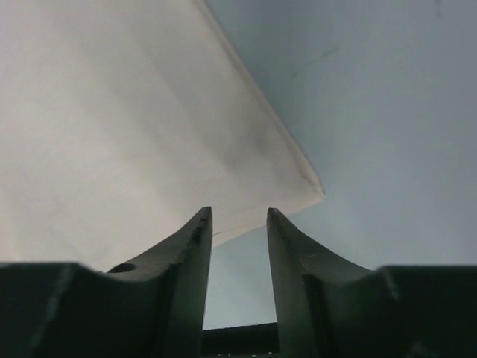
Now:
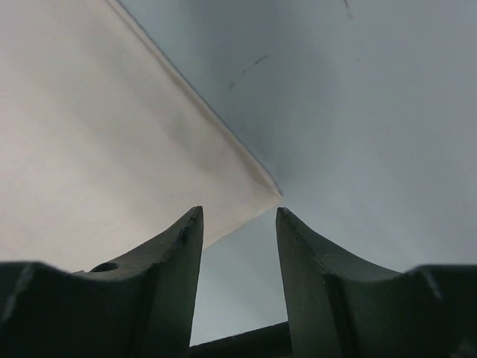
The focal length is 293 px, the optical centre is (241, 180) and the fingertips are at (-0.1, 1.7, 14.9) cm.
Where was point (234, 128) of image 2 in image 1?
[289, 120]
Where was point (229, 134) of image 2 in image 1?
[282, 125]
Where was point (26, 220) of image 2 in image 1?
[57, 189]
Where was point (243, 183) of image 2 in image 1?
[286, 178]
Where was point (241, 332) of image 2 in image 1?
[254, 323]
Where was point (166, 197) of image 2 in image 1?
[199, 183]
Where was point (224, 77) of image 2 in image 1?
[288, 68]
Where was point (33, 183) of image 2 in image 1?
[68, 153]
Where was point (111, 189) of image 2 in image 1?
[144, 169]
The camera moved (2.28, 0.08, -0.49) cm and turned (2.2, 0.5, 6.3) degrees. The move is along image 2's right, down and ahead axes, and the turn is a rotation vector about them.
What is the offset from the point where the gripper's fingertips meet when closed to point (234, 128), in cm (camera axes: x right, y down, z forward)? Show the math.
Match in image 1: (289, 120)
Lens distortion: small
With the camera's turn undone = (289, 120) rotated by (-2.2, -0.5, -6.3) degrees = (280, 127)
Disparity in x = 280 − 234 = 46 px
Pixels from centre = 280 − 241 = 39 px
Depth = (focal length × move right − pixels from centre × move ahead) / disparity = (293 × 2.28 − 39 × (-0.49)) / 46 = (668.04 − (-19.11)) / 46 = 687.15 / 46 = 14.9 cm
Right of the camera = (x − centre x) × depth / focal length = (234 − 241) × 14.9 / 293 = -0.4 cm
Down from the camera = (y − centre y) × depth / focal length = (128 − 180) × 14.9 / 293 = -2.6 cm
Offset = (right, down, depth) − fingertips = (-0.4, -2.6, 14.9) − (-0.1, 1.7, 14.9) = (-0.3, -4.3, 0.0) cm
Would the fingertips close on that exact spot? no
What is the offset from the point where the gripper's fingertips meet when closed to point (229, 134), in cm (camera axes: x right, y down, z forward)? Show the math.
Match in image 1: (282, 125)
Lens distortion: small
With the camera's turn undone = (282, 125) rotated by (-2.2, -0.5, -6.3) degrees = (274, 133)
Disparity in x = 274 − 229 = 45 px
Pixels from centre = 274 − 241 = 33 px
Depth = (focal length × move right − pixels from centre × move ahead) / disparity = (293 × 2.28 − 33 × (-0.49)) / 45 = (668.04 − (-16.17)) / 45 = 684.21 / 45 = 15.2 cm
Right of the camera = (x − centre x) × depth / focal length = (229 − 241) × 15.2 / 293 = -0.6 cm
Down from the camera = (y − centre y) × depth / focal length = (134 − 180) × 15.2 / 293 = -2.4 cm
Offset = (right, down, depth) − fingertips = (-0.6, -2.4, 15.2) − (-0.1, 1.7, 14.9) = (-0.5, -4.1, 0.3) cm
Would the fingertips close on that exact spot? no
